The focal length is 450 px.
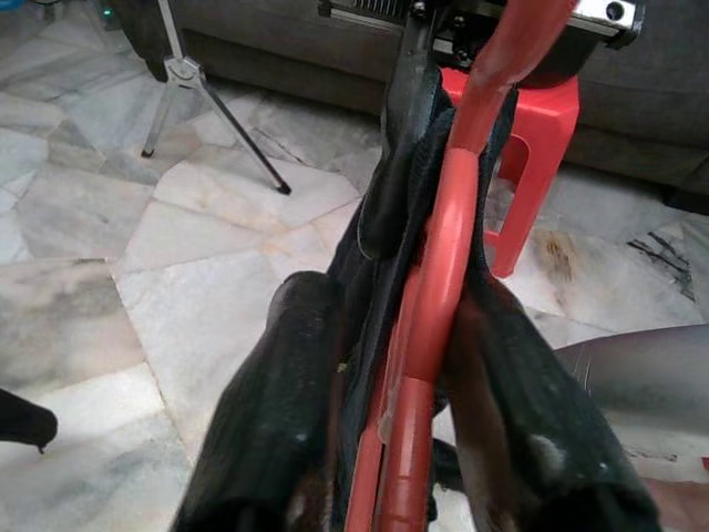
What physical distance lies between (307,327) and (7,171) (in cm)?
142.7

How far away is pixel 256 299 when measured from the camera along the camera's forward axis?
3.295 ft

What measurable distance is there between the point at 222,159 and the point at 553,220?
36.55 inches

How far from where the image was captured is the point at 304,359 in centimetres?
6.5

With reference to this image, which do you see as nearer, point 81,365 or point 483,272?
point 483,272

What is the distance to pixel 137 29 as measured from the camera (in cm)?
124.0

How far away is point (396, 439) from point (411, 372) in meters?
0.011

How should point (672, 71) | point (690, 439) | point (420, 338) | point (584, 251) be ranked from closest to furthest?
1. point (420, 338)
2. point (690, 439)
3. point (672, 71)
4. point (584, 251)

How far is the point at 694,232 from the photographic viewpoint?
1.241 meters

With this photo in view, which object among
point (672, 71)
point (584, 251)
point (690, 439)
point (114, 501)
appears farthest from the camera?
point (584, 251)

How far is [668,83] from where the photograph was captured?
0.976 metres

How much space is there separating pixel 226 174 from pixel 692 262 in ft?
4.153

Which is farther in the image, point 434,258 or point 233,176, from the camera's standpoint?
point 233,176

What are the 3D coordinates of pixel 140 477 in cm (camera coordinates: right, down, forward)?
(-39.1, 38.0, 79.2)

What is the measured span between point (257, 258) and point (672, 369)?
2.882 ft

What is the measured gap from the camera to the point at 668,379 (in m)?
0.330

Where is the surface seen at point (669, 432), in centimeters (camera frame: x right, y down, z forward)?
(23.2, 12.6, 33.3)

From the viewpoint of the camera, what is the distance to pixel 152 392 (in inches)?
34.40

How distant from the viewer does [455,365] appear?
0.072 meters

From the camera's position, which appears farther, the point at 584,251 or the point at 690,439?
the point at 584,251

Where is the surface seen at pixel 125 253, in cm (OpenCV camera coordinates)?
(-54.6, -2.6, 104.1)

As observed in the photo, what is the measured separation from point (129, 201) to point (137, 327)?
14.27 inches

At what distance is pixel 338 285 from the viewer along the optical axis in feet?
0.281
